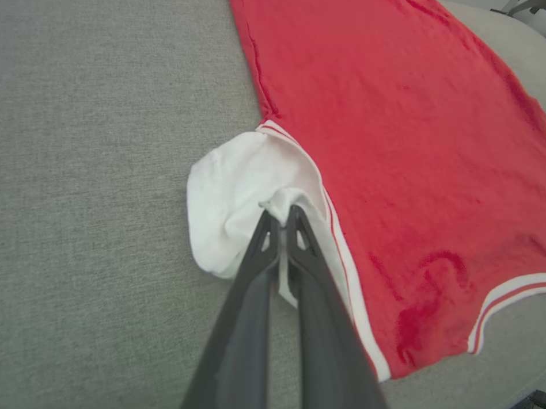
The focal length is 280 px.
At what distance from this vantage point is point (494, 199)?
219 mm

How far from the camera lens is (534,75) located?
0.36m

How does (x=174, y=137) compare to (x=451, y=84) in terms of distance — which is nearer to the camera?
(x=174, y=137)

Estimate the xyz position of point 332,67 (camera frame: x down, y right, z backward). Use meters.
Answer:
(-0.116, 0.050, -0.234)

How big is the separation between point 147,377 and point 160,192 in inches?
3.44

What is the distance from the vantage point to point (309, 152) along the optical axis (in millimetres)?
189

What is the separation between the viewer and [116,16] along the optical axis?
19.8cm

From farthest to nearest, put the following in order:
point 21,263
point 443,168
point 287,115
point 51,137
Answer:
1. point 443,168
2. point 287,115
3. point 51,137
4. point 21,263

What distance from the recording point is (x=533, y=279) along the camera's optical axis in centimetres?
20.3

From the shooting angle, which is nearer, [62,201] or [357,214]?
[62,201]

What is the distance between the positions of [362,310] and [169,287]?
10.3cm

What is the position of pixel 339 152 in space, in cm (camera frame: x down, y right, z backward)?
(-3.7, 4.7, -19.8)

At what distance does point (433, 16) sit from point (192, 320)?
16.14 inches

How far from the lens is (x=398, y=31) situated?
28.8cm

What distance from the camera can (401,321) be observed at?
6.34 inches

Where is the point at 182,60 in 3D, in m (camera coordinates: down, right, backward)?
(-0.103, -0.065, -0.195)

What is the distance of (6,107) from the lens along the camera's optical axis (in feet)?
0.48

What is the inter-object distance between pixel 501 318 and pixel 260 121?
21.1 centimetres

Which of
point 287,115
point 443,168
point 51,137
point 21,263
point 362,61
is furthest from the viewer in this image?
point 362,61

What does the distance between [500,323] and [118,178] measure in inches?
10.02

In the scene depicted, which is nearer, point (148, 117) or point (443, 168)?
point (148, 117)

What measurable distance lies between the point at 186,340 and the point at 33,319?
0.213 feet

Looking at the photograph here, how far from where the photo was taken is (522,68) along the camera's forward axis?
360 mm
